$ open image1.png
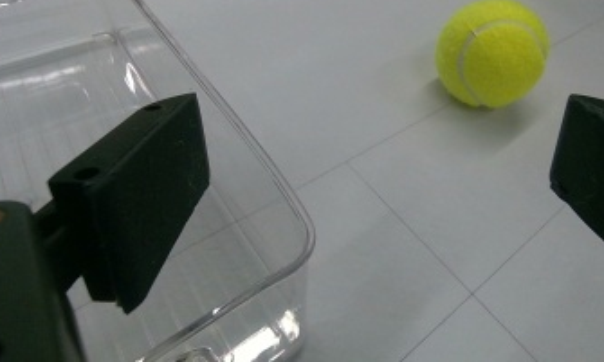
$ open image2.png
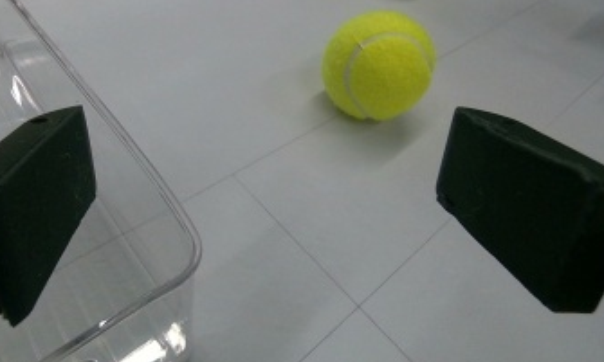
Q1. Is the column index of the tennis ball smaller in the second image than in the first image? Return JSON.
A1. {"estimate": "yes"}

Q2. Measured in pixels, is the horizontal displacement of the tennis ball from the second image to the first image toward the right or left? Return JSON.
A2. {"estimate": "right"}

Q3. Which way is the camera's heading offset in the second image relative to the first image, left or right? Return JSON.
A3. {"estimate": "right"}

